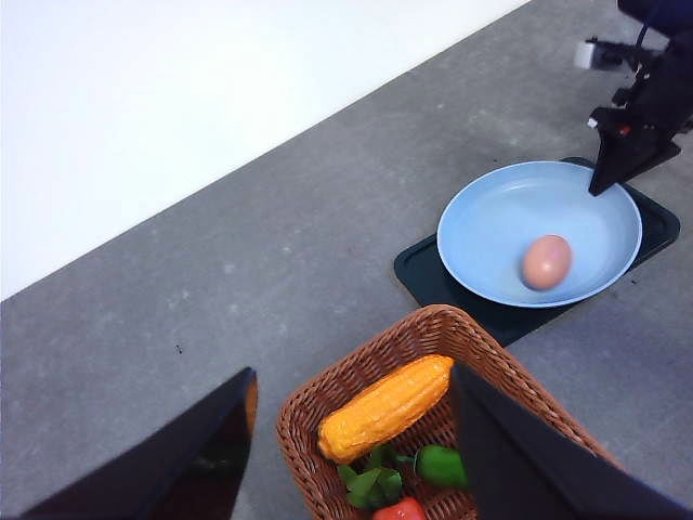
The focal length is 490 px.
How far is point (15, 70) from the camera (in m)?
0.60
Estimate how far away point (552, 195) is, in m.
0.58
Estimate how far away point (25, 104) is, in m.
0.63
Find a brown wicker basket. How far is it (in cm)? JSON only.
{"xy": [441, 329], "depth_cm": 46.2}
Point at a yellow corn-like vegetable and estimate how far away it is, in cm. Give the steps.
Pixel: (395, 401)
Opposite edges: (321, 451), (453, 363)
Apparent span = sqrt((453 - 321)^2 + (451 - 363)^2) = 159 px
Physical span ≈ 13.7 cm
Distance = focal length * physical span / apparent span = 490 * 13.7 / 159 = 42.2 cm
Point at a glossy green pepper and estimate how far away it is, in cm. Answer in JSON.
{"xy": [439, 466], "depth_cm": 38.8}
